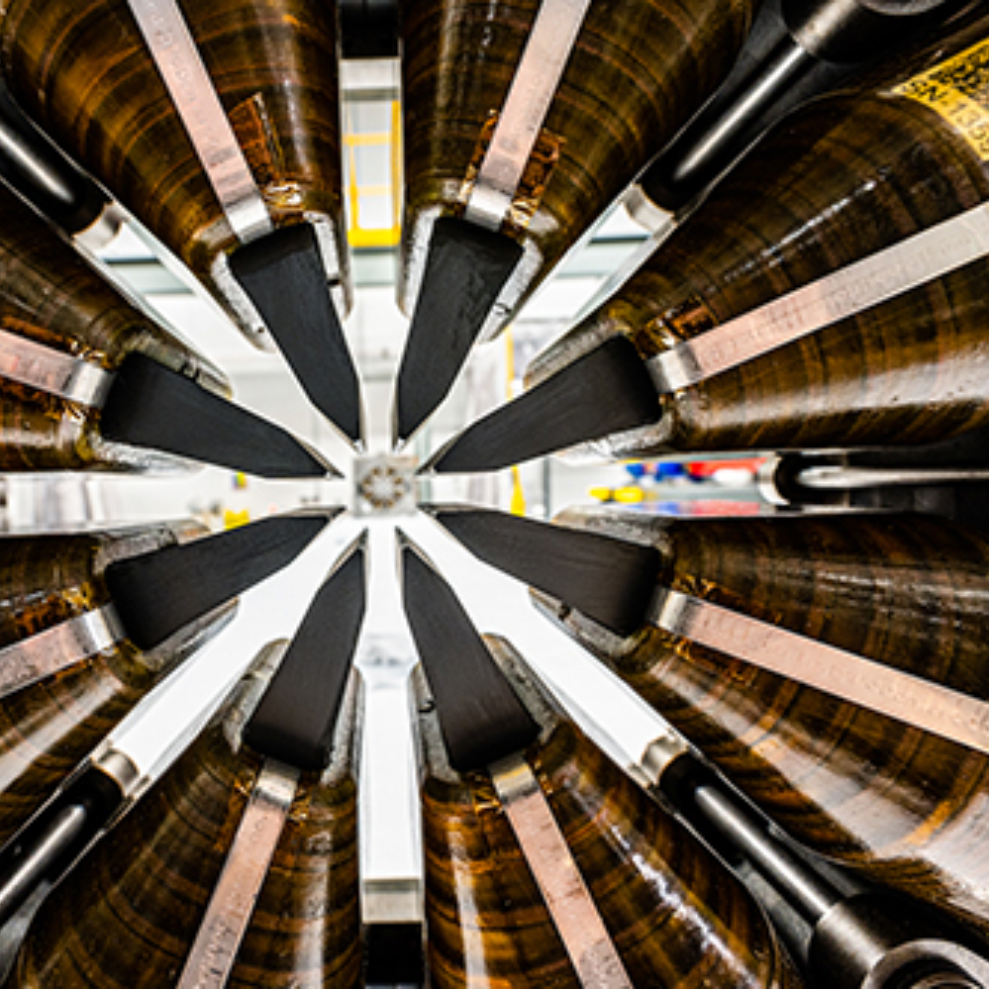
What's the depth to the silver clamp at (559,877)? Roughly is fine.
roughly 24 centimeters
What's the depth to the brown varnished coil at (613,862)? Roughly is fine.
roughly 25 centimeters
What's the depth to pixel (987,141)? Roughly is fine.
roughly 20 centimeters
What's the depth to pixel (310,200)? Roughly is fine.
roughly 24 centimeters
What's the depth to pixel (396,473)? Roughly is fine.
roughly 33 centimeters
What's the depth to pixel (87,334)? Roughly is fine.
roughly 23 centimeters
